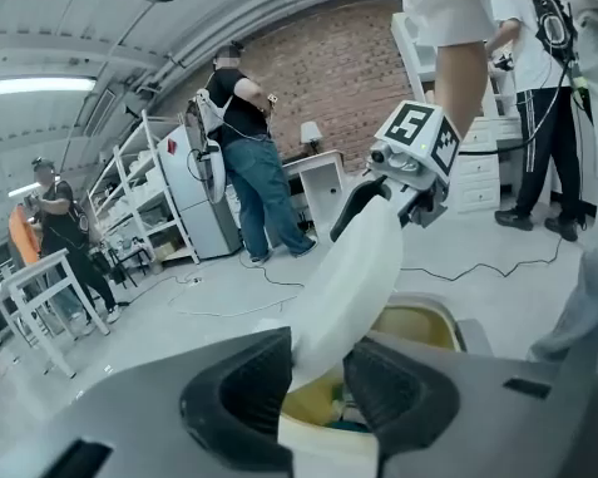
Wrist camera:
[INFO] nearer item, the spot at pixel (233, 277) vs the spot at pixel (271, 305): the spot at pixel (271, 305)
[INFO] the spot at pixel (232, 255) distance from lens: 2.18 meters
[INFO] depth order the spot at pixel (218, 159) vs the spot at pixel (322, 231) - farther: the spot at pixel (322, 231)
[INFO] distance camera to the spot at pixel (458, 261): 0.81 meters
[INFO] lens-to-spot at pixel (173, 223) distance: 2.14 meters
[INFO] spatial distance the spot at pixel (218, 159) to the spot at pixel (233, 277): 0.94 meters
